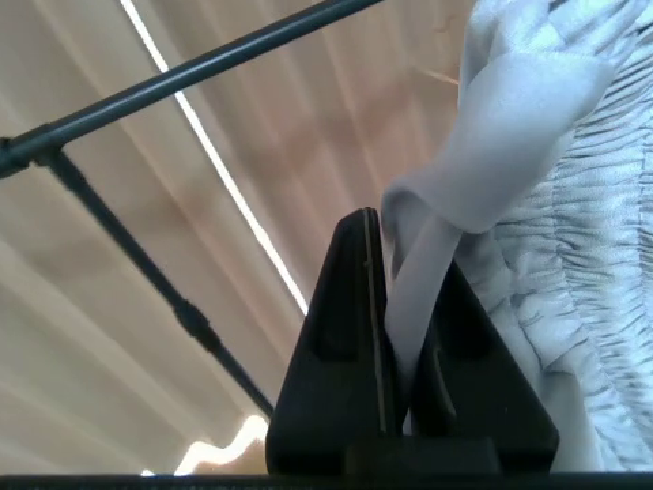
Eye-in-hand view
Q: Where along the depth axis is point (42, 379), counting from the camera in cm? Leave out the unit.
A: 99.7
Q: Which of point (3, 119) and point (222, 286) is the camera farther from?
A: point (222, 286)
Q: Point (29, 336) closer than point (101, 25)?
A: No
Q: If I drew a straight line from point (42, 379) to point (93, 389), how long would it be in cm? Leave out the unit.
A: 10.9
Q: I'd like to know which is nearer the camera: point (280, 36) or point (93, 389).
A: point (280, 36)
Q: Roughly how far is point (280, 36) from point (222, 286) in the actual scene in cm? Leave out the unit.
A: 67.6
Q: How long would a straight line from point (3, 119) to point (101, 25) be in cm? Leave out the unit.
A: 19.9
